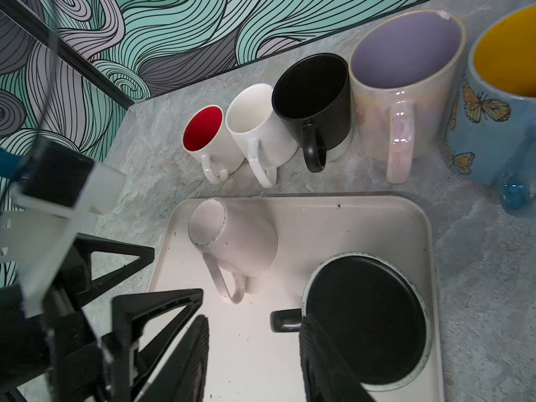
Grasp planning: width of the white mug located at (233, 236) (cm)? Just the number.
7.8

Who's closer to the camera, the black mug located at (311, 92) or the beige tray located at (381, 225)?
beige tray

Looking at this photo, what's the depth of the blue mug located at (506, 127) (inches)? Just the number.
6.3

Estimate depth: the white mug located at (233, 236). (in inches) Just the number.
9.5

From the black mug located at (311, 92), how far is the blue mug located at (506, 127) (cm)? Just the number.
18.9

